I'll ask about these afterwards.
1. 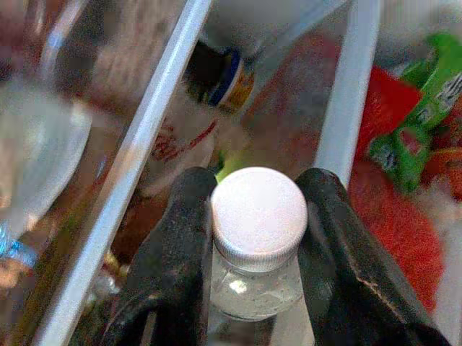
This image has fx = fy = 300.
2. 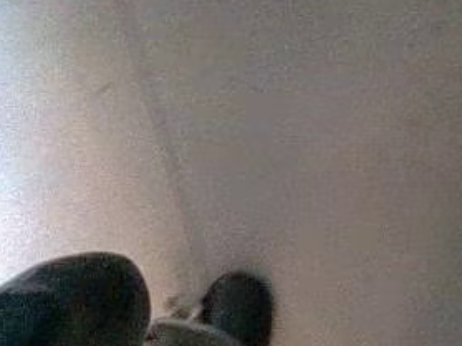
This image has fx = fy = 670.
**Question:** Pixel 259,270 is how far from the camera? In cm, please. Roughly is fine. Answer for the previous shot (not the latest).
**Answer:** 8

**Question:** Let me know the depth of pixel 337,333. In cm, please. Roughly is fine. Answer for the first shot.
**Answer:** 7

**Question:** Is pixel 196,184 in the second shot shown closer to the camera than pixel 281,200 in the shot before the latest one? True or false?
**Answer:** false

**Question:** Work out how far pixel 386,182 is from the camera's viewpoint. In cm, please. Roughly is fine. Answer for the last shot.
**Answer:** 65

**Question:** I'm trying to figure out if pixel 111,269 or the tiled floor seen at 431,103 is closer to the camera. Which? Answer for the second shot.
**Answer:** pixel 111,269

